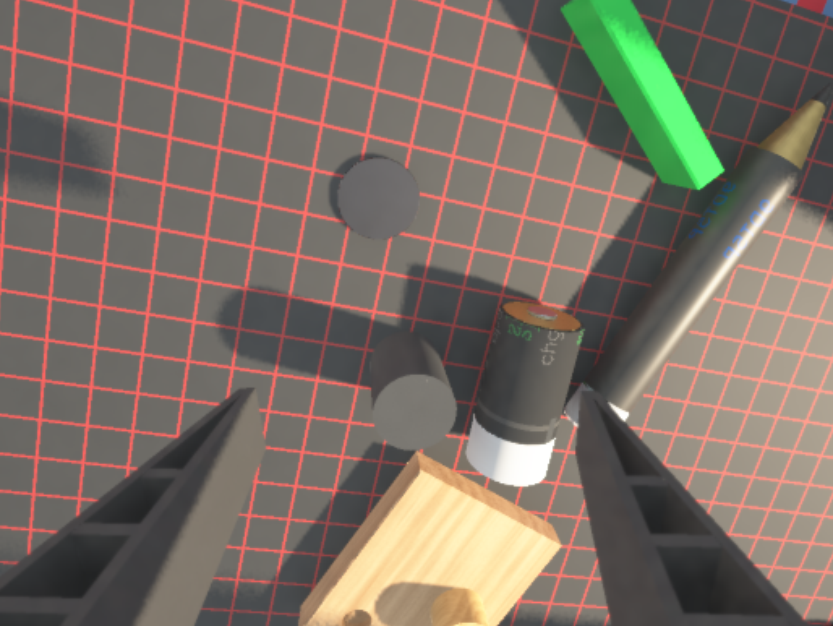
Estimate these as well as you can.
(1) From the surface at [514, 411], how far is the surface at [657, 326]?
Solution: 2.0 in
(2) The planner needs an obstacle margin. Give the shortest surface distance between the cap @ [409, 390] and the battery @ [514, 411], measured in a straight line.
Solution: 0.5 in
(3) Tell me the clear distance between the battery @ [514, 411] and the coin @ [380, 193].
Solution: 1.4 in
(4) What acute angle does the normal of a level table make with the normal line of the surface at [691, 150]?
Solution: 1°
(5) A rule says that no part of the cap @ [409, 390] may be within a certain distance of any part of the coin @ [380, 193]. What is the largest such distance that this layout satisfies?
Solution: 1.2 in
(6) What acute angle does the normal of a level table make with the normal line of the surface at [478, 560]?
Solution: 0°
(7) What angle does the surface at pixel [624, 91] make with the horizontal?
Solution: 90°
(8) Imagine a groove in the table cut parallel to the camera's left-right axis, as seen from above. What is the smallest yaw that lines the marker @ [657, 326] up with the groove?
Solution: 58°
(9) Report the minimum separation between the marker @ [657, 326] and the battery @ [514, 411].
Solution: 0.2 in
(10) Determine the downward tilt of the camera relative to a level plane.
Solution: 70°
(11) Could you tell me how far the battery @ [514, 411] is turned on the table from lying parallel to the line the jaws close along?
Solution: 78°
